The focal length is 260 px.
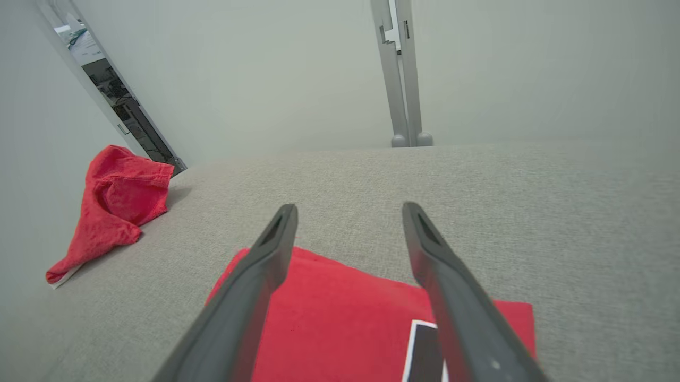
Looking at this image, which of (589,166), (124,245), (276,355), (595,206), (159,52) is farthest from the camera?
(159,52)

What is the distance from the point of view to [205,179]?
505mm

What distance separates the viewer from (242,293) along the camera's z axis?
0.07 metres

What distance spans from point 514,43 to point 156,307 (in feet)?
2.35

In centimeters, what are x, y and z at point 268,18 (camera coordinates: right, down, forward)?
(-17.8, -43.0, 64.6)

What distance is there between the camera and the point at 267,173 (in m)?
0.45

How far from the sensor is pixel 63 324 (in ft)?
0.98

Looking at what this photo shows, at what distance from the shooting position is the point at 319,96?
73.2 centimetres

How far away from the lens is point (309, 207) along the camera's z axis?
1.072ft

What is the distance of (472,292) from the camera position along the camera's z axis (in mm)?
67

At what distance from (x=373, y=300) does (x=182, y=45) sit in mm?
944

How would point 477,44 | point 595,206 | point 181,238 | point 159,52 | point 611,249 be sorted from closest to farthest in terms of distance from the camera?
1. point 611,249
2. point 595,206
3. point 181,238
4. point 477,44
5. point 159,52

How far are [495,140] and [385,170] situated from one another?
17.15 inches

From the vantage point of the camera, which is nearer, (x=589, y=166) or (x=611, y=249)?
(x=611, y=249)

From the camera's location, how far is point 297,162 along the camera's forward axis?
1.509 feet

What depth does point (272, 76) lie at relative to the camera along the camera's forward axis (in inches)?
29.29

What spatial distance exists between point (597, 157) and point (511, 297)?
0.22 metres

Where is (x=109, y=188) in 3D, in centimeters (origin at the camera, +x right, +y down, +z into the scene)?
(-34.0, -0.3, 37.7)

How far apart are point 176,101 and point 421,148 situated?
939 millimetres

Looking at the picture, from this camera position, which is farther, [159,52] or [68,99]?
[159,52]

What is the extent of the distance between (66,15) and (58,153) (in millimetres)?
580

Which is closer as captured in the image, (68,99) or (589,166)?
(589,166)

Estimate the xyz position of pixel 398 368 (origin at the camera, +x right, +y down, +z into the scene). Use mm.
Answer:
(31, 95, 138)
